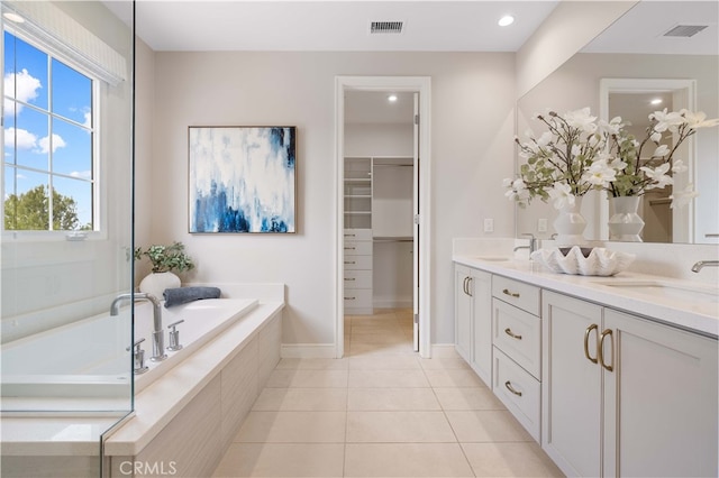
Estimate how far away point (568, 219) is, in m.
1.83
